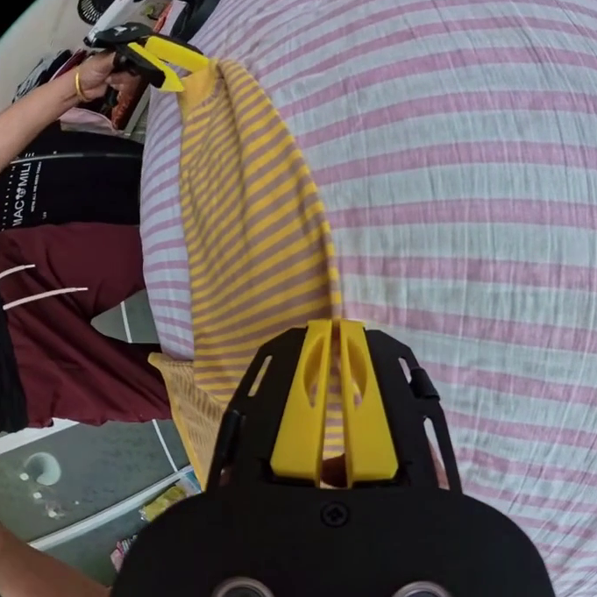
(1) How much more remote from the camera is the point at (342, 296) than the point at (282, 520)?
Solution: roughly 3.9 inches
(2) Determine the additional camera distance of the point at (334, 227) over the point at (368, 511).
Solution: roughly 3.8 inches
(3) What's the 3D distance the point at (368, 511) to the point at (268, 498)?
Solution: roughly 0.9 inches
(4) What's the distance to the point at (287, 545) from the camera position?
Solution: roughly 1.3 inches
(5) What's the camera depth reading for the point at (268, 498)?
Solution: roughly 1.7 inches
(6) Please tell me the depth of the point at (437, 500) as seen from the camera.
Solution: roughly 1.5 inches
